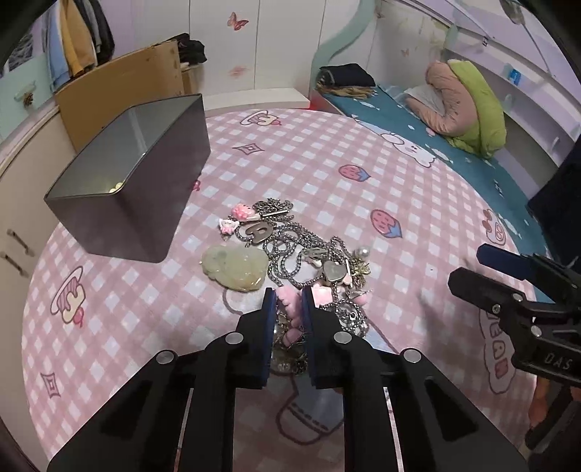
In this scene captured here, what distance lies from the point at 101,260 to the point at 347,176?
23.6 centimetres

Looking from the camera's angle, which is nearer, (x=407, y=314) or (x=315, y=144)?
(x=407, y=314)

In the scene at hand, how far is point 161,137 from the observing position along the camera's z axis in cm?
12.1

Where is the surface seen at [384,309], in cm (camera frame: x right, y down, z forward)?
(6.4, 4.5, 13.3)

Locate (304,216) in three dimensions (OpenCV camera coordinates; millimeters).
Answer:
(13, -20, 173)

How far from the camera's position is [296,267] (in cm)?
14.7

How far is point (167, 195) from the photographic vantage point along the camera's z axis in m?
0.144

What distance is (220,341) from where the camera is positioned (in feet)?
0.248

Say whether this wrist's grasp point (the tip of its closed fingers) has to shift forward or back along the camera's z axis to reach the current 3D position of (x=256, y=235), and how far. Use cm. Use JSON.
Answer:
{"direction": "forward", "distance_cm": 2.8}

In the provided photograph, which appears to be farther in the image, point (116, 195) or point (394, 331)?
point (394, 331)

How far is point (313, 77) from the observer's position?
3.903ft

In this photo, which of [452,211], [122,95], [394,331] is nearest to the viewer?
[394,331]

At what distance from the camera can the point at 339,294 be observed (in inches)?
5.38

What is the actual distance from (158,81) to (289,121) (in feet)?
1.902

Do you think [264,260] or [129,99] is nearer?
[264,260]

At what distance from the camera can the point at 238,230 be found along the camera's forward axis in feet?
0.529

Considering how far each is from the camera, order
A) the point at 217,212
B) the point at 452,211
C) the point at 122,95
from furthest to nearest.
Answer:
the point at 122,95, the point at 452,211, the point at 217,212

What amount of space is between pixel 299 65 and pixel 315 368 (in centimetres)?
159.0

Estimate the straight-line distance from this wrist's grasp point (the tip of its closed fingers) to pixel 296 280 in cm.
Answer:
1.7

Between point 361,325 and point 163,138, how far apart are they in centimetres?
17.7

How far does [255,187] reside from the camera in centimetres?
18.9

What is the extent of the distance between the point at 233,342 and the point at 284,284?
0.225 ft

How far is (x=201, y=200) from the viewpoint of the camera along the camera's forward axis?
0.581 ft

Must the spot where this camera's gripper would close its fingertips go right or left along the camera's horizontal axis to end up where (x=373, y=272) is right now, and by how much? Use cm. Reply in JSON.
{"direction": "right", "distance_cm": 6.1}

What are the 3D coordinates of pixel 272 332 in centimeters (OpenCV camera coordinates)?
(-0.6, 3.7, 8.7)

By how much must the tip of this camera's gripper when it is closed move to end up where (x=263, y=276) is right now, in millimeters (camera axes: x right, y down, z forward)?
(-14, -14, 7)
